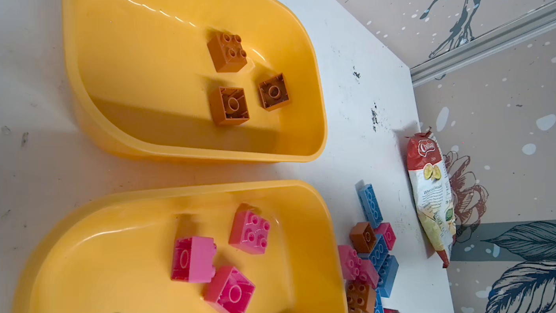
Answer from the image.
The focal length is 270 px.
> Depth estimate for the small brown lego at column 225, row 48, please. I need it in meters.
Estimated at 0.281 m.
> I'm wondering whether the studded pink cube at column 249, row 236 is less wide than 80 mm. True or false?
true
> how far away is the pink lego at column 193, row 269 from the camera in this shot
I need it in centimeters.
19.8 cm, roughly.
